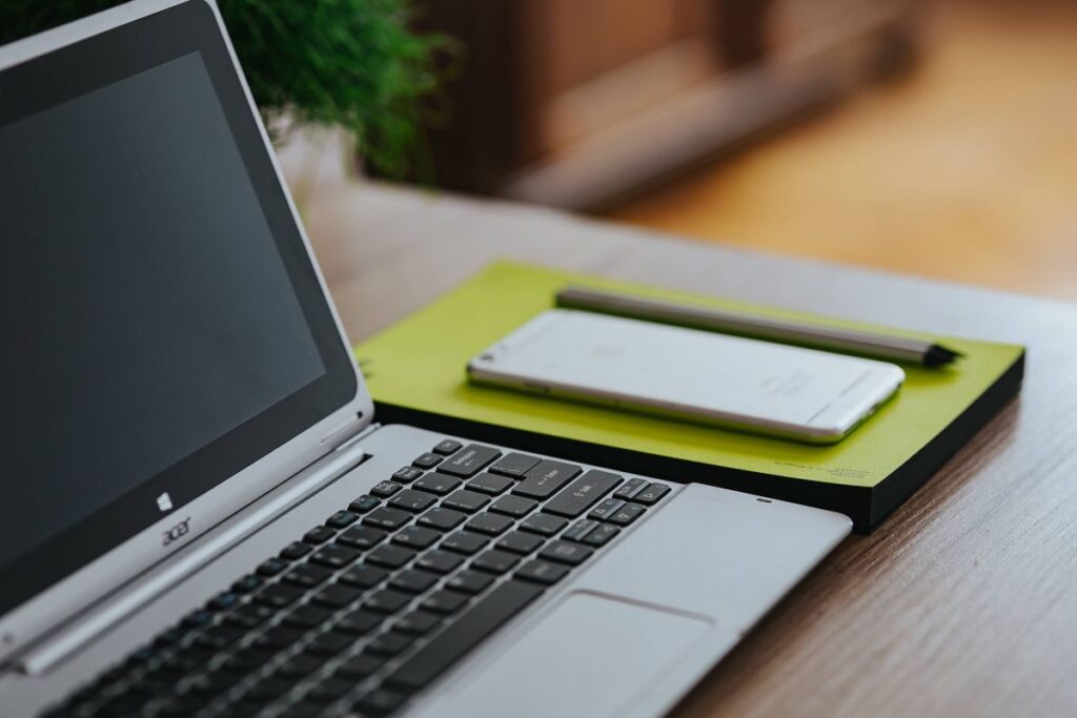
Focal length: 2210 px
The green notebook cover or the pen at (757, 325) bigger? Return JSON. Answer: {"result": "green notebook cover"}
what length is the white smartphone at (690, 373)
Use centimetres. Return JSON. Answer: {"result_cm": 13.3}
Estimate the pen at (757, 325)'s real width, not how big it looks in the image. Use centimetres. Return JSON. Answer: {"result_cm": 0.8}
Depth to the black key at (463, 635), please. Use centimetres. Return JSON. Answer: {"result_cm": 58.6}
